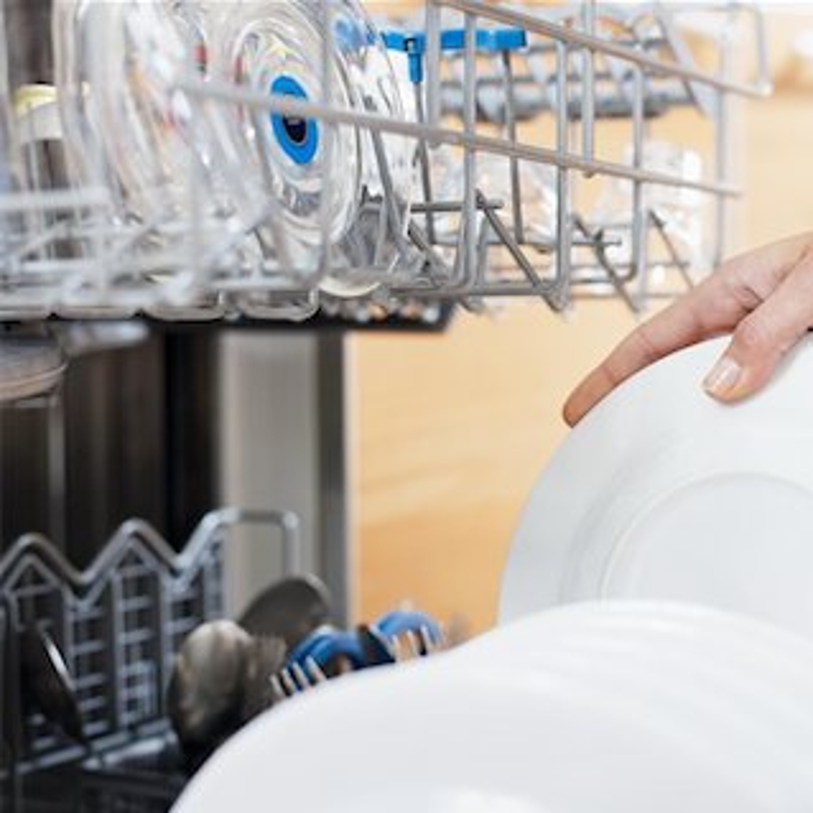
Work out which of the utensil in basket seen at (49, 681) and the blue plastic clip seen at (452, 44) is closer to the camera. Answer in a sentence.
=> The blue plastic clip is in front.
